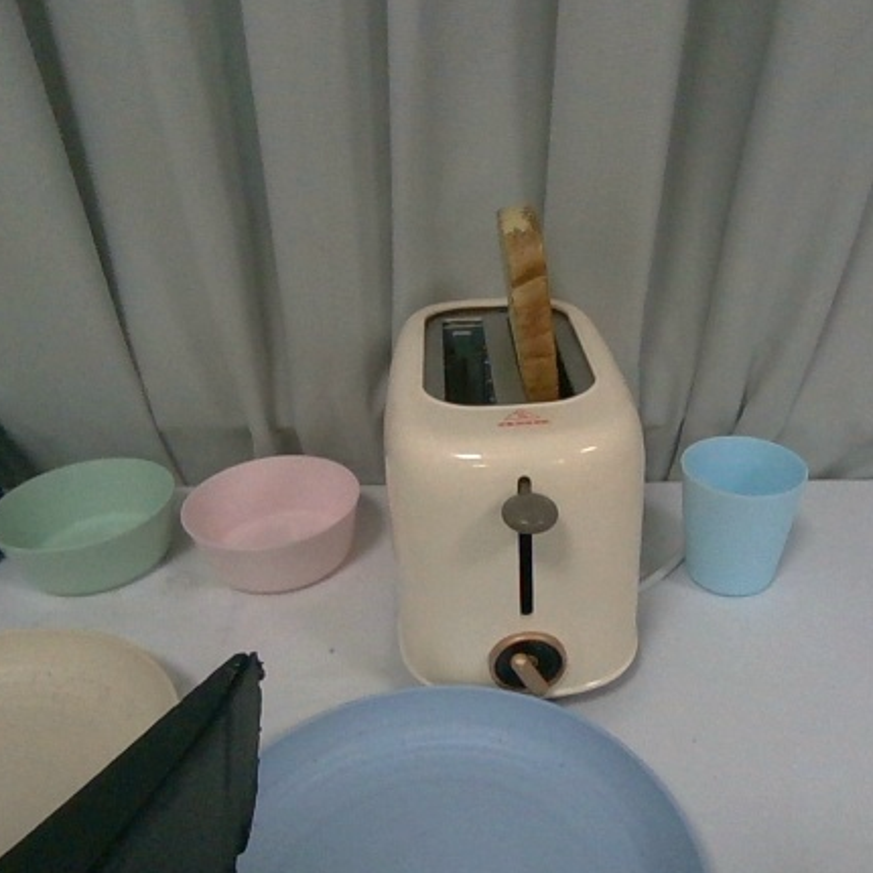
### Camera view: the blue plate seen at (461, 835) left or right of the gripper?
left

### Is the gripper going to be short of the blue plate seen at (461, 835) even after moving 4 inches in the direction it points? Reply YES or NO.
YES

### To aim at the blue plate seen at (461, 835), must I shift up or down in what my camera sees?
down

